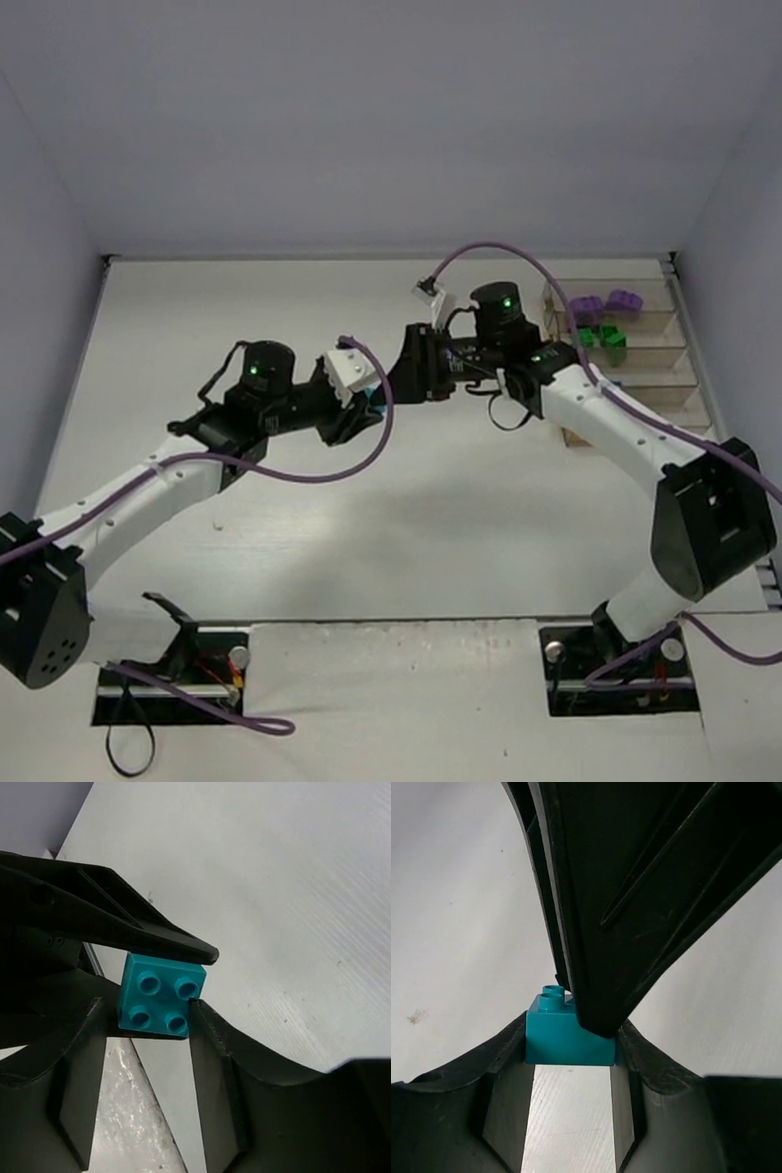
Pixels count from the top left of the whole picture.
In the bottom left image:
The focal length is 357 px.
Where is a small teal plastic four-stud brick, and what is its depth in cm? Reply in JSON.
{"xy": [160, 997], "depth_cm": 14.8}
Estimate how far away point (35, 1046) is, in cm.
9.3
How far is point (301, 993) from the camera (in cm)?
30.5
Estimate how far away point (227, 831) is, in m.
0.382
